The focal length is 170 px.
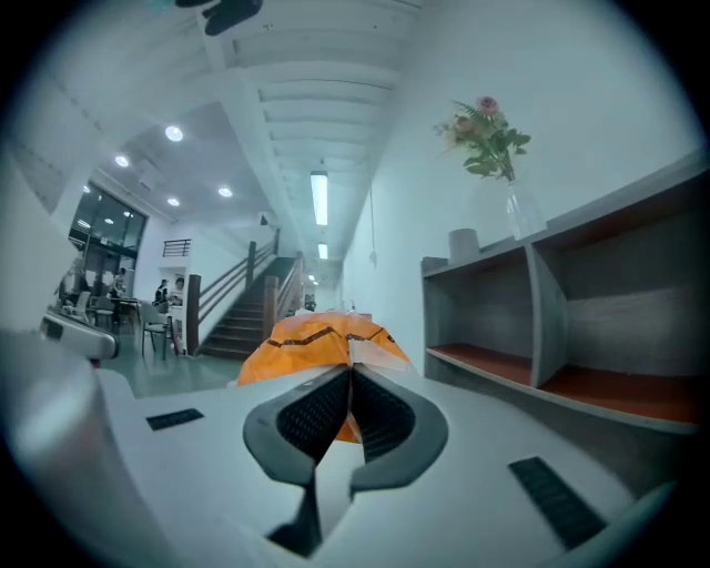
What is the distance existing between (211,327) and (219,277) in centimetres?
102.2

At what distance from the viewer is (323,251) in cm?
408.7

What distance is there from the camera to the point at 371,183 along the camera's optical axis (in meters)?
1.69

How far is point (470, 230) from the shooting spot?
37.1 cm

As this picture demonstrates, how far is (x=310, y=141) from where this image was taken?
1508 mm

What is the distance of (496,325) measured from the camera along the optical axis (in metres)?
0.34

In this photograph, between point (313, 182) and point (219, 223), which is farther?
point (219, 223)

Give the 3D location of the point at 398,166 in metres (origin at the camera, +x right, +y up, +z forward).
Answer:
(0.282, 0.738, 0.941)

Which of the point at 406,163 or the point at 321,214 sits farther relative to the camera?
the point at 321,214

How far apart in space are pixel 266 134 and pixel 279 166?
0.53 m

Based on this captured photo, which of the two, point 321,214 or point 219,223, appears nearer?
point 321,214

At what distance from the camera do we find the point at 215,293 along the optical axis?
108.97 inches

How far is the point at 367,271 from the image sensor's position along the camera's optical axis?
72.84 inches

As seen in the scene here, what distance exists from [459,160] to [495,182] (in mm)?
185

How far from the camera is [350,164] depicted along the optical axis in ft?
6.14

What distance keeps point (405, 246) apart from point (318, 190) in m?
1.51

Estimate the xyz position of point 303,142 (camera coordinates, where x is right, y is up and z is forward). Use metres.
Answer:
(-0.575, 1.551, 1.514)

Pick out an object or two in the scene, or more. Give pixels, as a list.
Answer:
- pack (315,340)
